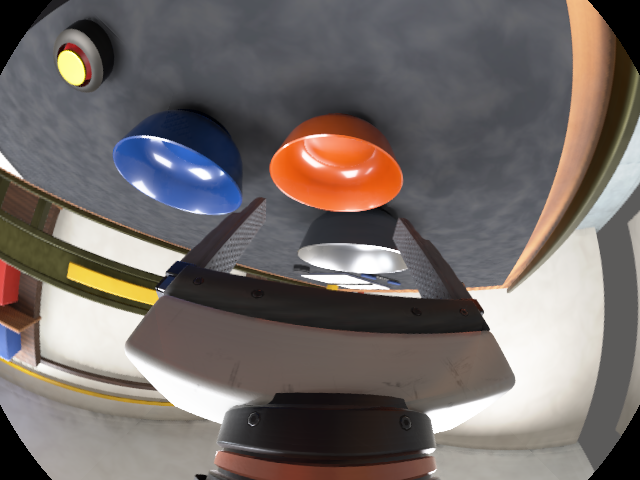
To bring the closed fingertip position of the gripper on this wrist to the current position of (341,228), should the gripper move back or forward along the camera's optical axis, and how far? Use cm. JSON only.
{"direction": "forward", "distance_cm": 6.9}

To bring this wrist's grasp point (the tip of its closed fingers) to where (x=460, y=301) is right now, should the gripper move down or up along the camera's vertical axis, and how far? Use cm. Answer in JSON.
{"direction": "down", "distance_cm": 4.8}

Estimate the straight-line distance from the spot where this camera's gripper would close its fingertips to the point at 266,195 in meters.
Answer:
0.160

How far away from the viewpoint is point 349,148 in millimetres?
196

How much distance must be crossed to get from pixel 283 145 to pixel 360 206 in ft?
0.360

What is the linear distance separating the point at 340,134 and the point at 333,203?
11.0cm

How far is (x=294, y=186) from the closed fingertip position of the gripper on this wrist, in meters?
0.051

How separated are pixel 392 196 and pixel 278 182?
0.107 meters

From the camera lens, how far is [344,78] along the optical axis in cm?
12.8

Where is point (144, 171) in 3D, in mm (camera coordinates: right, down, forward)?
(-217, -85, 197)

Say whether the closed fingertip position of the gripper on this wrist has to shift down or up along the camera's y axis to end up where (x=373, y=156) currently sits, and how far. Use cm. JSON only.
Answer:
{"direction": "up", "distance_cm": 6.2}

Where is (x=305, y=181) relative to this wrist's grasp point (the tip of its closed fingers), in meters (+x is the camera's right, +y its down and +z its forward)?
(-0.027, -0.041, 0.018)

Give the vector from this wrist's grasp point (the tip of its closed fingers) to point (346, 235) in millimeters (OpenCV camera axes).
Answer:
(21, 15, 60)

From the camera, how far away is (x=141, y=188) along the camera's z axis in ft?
0.662

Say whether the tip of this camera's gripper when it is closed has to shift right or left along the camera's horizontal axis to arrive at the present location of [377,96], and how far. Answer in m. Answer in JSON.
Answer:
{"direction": "right", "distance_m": 0.033}

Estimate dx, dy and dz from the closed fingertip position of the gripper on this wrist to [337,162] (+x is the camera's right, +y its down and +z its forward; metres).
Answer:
(0.007, -0.061, 0.012)

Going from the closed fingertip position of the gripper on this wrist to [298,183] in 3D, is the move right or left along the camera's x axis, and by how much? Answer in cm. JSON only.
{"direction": "left", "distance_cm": 3.4}

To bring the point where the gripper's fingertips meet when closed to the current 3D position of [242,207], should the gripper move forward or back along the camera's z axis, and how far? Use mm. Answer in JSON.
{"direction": "forward", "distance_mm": 174}

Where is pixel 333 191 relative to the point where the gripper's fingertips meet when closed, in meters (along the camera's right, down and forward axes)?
(0.003, -0.033, 0.027)

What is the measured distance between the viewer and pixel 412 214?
12.61 inches
